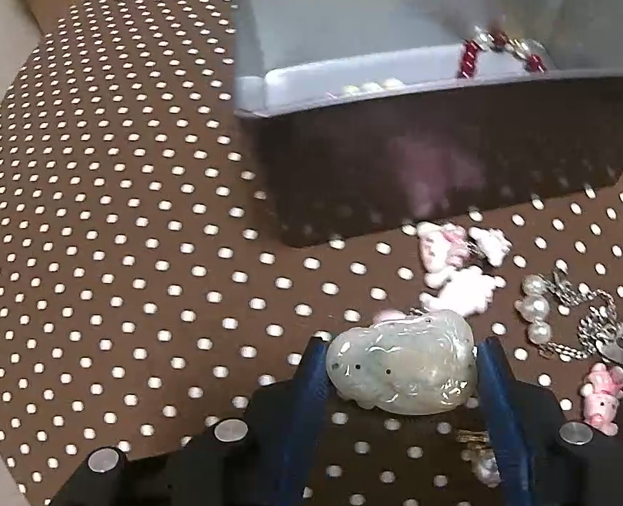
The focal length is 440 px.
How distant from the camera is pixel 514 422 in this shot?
0.260 ft

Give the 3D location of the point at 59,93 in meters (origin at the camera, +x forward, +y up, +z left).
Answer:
(0.227, 0.093, 0.160)

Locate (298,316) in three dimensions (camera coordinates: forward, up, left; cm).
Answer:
(15.1, -2.2, 0.5)

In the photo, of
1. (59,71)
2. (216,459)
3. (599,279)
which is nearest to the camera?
(216,459)

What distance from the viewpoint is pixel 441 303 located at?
0.449 feet

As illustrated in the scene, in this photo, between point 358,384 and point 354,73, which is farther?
point 354,73

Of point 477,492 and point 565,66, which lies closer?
point 477,492

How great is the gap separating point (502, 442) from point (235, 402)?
0.09 metres

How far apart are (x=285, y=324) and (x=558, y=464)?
0.331ft

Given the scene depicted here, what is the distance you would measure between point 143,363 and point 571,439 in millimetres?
138

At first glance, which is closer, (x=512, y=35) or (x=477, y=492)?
(x=477, y=492)

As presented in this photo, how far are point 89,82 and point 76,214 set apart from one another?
0.308 ft

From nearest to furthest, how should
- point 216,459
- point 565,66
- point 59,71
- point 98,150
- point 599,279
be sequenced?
1. point 216,459
2. point 599,279
3. point 565,66
4. point 98,150
5. point 59,71

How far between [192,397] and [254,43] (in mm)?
130

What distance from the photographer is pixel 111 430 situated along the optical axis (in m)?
0.14

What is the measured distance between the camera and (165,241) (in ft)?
0.56

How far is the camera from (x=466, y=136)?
11.5 centimetres

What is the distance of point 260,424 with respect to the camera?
0.286 ft

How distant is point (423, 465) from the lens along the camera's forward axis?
12.4cm

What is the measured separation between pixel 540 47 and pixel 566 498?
0.690 ft

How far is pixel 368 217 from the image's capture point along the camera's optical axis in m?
0.15

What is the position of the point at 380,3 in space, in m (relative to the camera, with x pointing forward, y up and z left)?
(0.170, 0.109, -0.025)

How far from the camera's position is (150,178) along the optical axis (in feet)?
0.61
